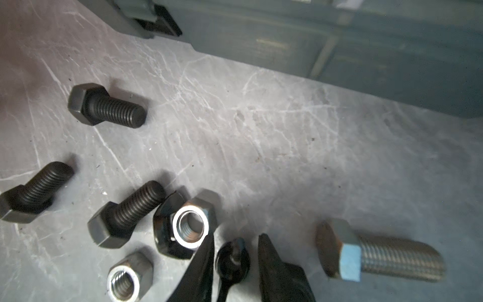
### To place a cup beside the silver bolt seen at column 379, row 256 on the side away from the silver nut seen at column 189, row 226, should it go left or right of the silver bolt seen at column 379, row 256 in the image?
right

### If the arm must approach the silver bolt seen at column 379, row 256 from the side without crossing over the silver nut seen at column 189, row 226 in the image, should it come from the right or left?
right

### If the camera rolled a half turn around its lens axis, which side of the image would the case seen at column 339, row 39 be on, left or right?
left

